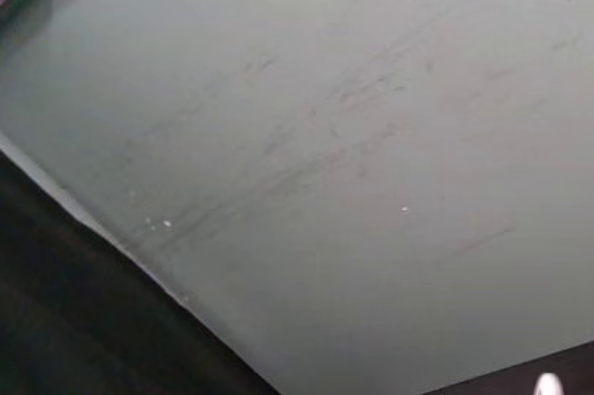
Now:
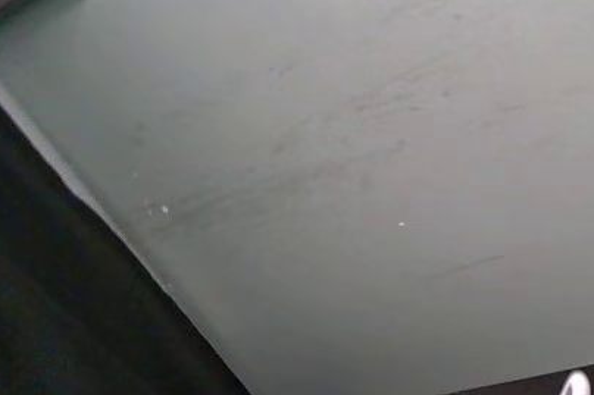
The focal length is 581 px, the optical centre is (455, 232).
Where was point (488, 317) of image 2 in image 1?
[506, 292]
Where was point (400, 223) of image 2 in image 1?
[403, 208]
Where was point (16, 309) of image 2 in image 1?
[38, 341]
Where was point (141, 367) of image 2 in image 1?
[170, 383]
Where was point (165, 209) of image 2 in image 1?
[167, 223]
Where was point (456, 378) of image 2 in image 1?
[482, 356]
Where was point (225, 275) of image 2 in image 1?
[238, 282]
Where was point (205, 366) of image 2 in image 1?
[232, 374]
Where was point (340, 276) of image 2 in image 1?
[351, 269]
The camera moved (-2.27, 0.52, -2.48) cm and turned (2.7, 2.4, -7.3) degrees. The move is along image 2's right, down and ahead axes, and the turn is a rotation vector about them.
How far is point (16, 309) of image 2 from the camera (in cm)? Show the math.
In image 1: (38, 341)
Lens distortion: too large to triangulate
Depth by eye ≈ 77.8 cm
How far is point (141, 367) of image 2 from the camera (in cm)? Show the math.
In image 1: (170, 383)
Lens distortion: small
With the camera's turn undone = (170, 383) rotated by (-2.7, -2.4, 7.3) degrees = (116, 376)
Shift in x = 116 - 141 = -25 px
Pixels from centre = 116 - 455 = -339 px
Depth = (focal length · move right - pixels from centre · move ahead) / shift = (581 · (-2.27) - (-339) · (-2.48)) / (-25) = (-1318.87 - 840.72) / (-25) = -2159.59 / (-25) = 86.4 cm
